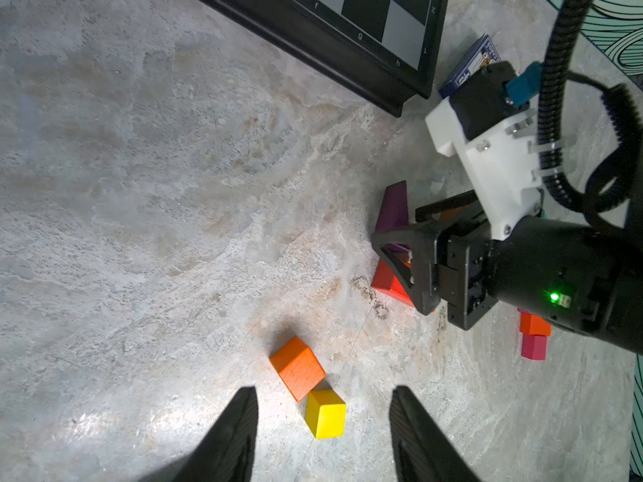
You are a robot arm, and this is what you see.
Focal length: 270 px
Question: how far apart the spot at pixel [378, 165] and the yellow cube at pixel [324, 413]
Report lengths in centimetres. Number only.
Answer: 21.5

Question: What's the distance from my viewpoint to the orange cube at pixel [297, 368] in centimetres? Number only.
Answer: 20.2

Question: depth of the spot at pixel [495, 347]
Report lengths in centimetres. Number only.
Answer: 34.1

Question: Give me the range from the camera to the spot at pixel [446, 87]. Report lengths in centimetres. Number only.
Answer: 29.9

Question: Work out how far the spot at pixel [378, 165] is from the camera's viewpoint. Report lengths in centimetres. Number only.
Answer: 27.1

